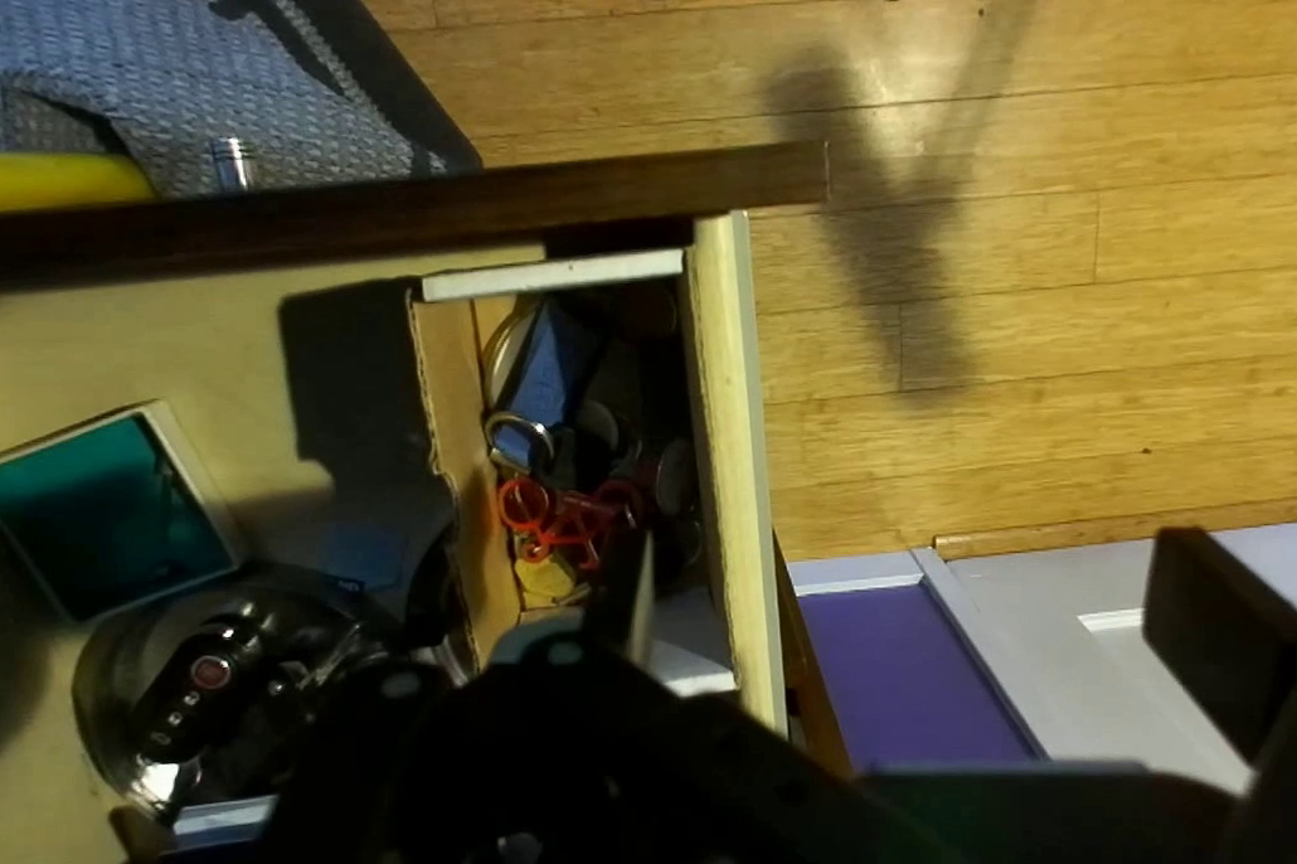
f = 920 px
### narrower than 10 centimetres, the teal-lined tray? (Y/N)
Y.

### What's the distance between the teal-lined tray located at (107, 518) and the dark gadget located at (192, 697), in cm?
7.9 centimetres.

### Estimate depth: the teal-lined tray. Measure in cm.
36.0 centimetres.

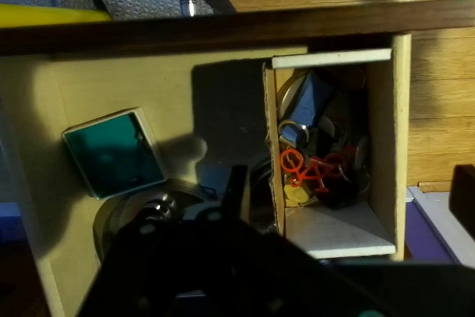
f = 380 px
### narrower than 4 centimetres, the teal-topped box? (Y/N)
N.

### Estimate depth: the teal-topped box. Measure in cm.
34.5 centimetres.

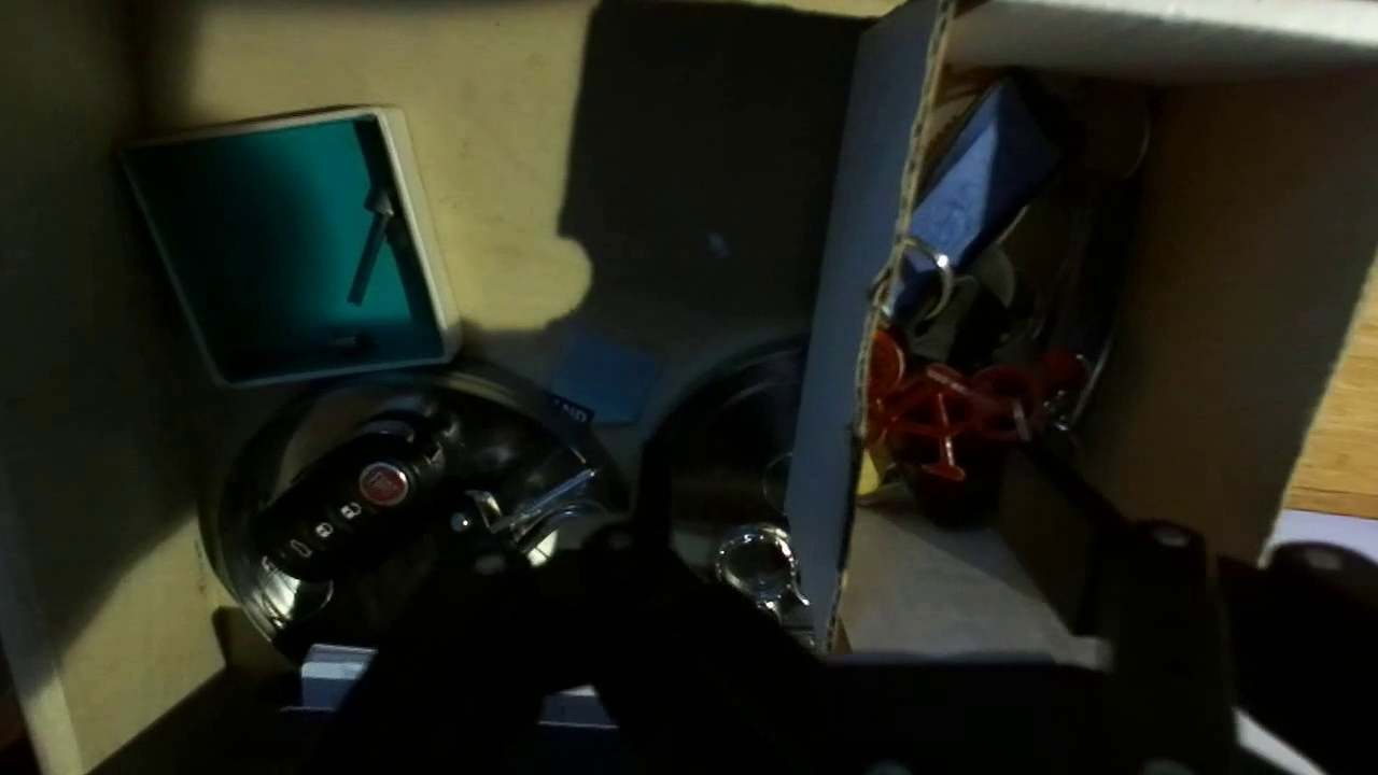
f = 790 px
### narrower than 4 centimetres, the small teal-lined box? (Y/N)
N.

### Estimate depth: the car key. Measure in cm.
24.3 centimetres.

